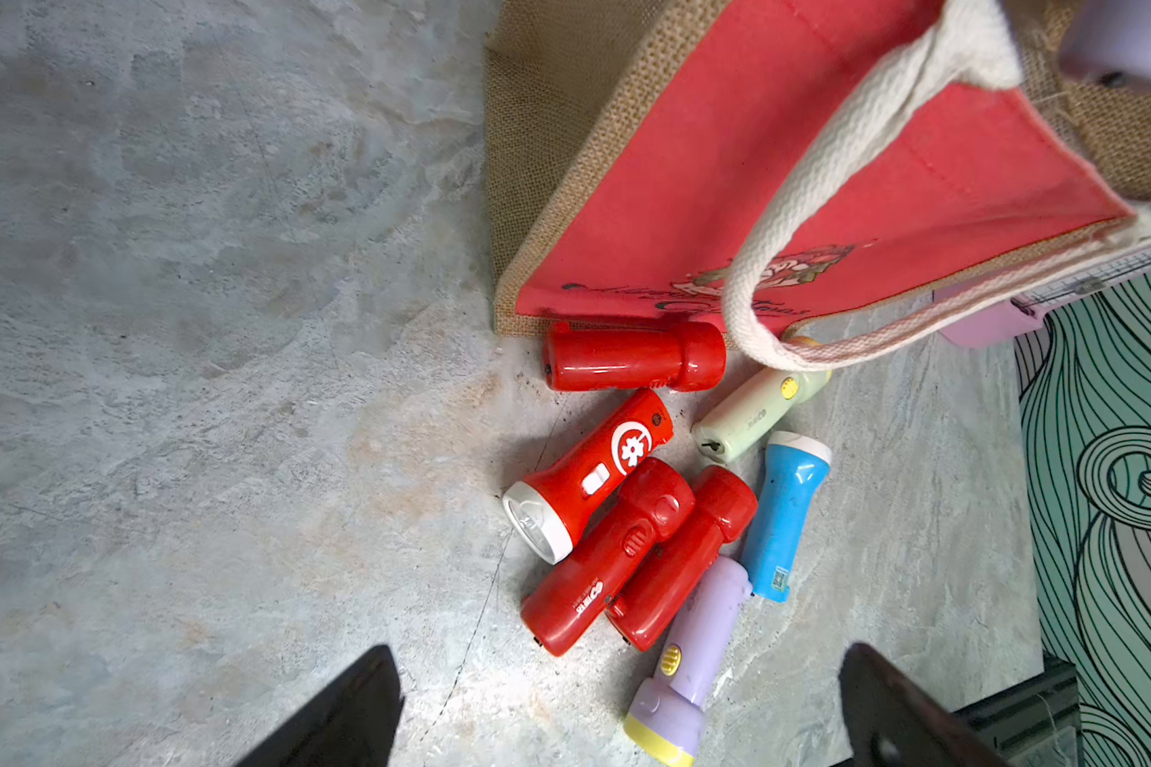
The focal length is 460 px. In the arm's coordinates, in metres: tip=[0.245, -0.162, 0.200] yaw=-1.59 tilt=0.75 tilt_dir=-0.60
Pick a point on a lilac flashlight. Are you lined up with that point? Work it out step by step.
Lilac flashlight: pixel (664, 719)
Where the gripper would land if lowered vertically: (466, 538)
Gap right in the image ≈ 0.111 m
Gap up in the image ≈ -0.100 m
Image right, in the arm's axes = (cos(yaw), sin(yaw)) = (cos(-1.59), sin(-1.59)) = (-0.019, -1.000)
Image up, in the arm's axes = (-sin(yaw), cos(yaw)) = (1.000, -0.019)
Move = gap right * image right + gap up * image up = 0.111 * (-0.019, -1.000) + (-0.100) * (1.000, -0.019) = (-0.102, -0.109) m
New position = tip + move = (0.245, -0.162) + (-0.102, -0.109) = (0.143, -0.271) m
Length of the move = sqrt((-0.102)^2 + (-0.109)^2) = 0.149 m
Lined up (within 0.02 m)? 0.149 >= 0.02, so no
